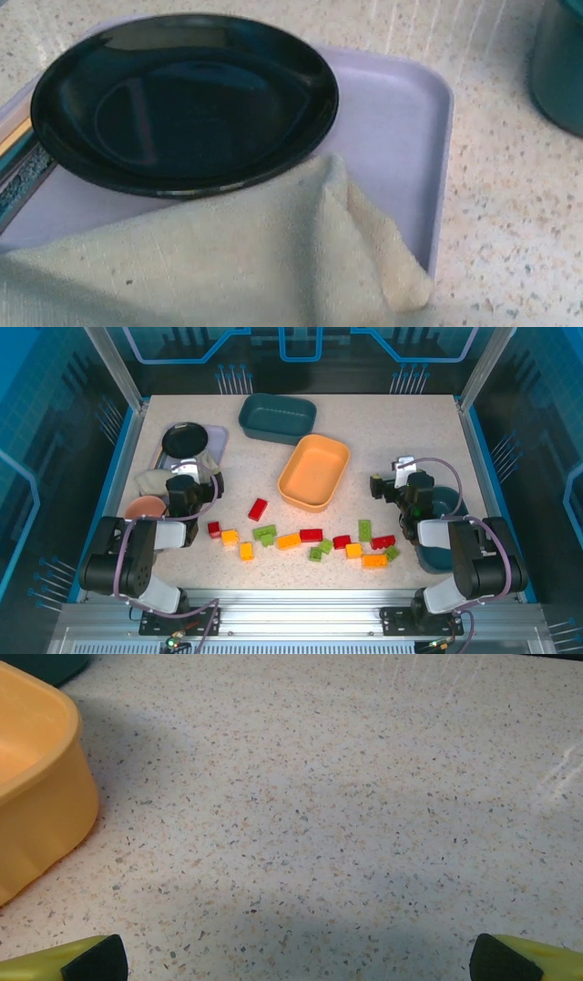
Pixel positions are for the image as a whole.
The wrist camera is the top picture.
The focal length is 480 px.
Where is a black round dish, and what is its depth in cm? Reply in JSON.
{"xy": [183, 104], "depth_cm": 25.1}
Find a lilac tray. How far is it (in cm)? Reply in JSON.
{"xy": [398, 146], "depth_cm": 24.7}
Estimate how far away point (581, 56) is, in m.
0.23
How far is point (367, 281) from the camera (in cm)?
15.3
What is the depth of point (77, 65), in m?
0.25
